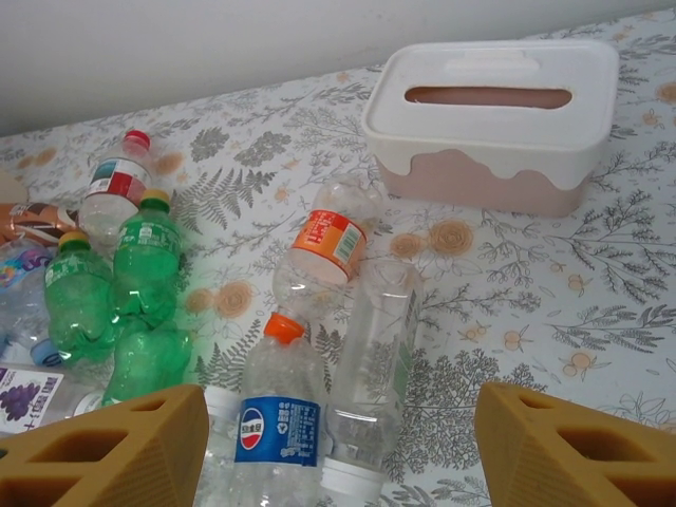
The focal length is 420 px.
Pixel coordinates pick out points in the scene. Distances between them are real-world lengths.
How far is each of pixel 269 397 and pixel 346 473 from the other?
71mm

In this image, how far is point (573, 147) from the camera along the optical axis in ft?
0.943

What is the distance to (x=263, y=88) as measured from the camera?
1.923ft

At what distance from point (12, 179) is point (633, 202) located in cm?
77.2

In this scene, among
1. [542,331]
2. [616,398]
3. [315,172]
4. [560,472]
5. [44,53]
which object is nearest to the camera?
[560,472]

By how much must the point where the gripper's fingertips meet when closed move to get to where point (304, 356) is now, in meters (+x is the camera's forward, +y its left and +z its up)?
(0.219, 0.026, -0.044)

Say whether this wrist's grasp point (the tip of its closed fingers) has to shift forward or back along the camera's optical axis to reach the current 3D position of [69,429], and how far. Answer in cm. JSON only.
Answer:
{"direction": "back", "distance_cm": 2.3}

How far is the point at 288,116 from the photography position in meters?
0.535

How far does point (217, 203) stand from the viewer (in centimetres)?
48.9

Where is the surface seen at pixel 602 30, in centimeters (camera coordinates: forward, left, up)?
(45.9, -29.3, 24.8)

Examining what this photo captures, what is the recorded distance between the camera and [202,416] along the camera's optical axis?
9.2cm

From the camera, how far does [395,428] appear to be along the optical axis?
0.283 metres

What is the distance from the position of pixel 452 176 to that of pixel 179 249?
0.286 metres

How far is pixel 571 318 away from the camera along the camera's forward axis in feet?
1.028

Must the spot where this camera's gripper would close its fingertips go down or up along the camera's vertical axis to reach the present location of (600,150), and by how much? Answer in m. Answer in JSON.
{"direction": "up", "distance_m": 0.106}

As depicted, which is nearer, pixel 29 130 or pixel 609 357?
pixel 609 357

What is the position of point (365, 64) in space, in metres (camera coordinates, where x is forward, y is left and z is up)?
(0.601, -0.039, 0.272)

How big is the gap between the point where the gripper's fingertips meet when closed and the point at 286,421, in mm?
206

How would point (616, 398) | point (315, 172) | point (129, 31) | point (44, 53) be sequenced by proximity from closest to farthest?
point (616, 398)
point (315, 172)
point (129, 31)
point (44, 53)

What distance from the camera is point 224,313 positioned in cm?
40.6

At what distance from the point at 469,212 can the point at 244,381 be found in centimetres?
24.5

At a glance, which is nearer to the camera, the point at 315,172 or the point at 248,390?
the point at 248,390

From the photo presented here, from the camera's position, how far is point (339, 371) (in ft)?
0.974

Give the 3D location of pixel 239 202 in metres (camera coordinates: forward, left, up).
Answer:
(0.480, 0.115, 0.058)

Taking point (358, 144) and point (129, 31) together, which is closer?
point (358, 144)

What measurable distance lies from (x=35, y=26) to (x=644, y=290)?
2.676 feet

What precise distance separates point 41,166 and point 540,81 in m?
0.704
